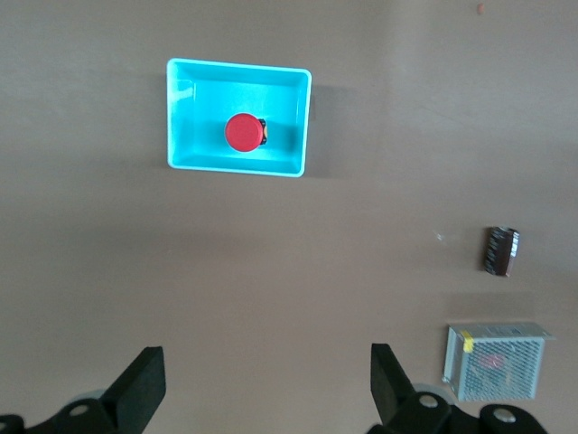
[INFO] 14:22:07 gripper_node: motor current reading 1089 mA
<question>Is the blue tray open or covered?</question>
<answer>The blue tray is open at the top.</answer>
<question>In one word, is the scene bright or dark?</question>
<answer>Bright</answer>
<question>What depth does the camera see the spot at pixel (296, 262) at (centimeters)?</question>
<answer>The camera sees the spot at pixel (296, 262) at a depth of 47.2cm.</answer>
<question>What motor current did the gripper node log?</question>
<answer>The gripper node logged a motor current of 1089 mA.</answer>
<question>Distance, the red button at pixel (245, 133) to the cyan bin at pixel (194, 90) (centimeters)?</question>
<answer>Measured in 3D, the distance from the red button at pixel (245, 133) to the cyan bin at pixel (194, 90) is 11.3cm.</answer>
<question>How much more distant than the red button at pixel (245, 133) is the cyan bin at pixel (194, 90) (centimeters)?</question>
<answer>The cyan bin at pixel (194, 90) is more remote from the camera than the red button at pixel (245, 133) by 6.1cm.</answer>
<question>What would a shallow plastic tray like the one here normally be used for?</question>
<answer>Holding or sorting small items</answer>
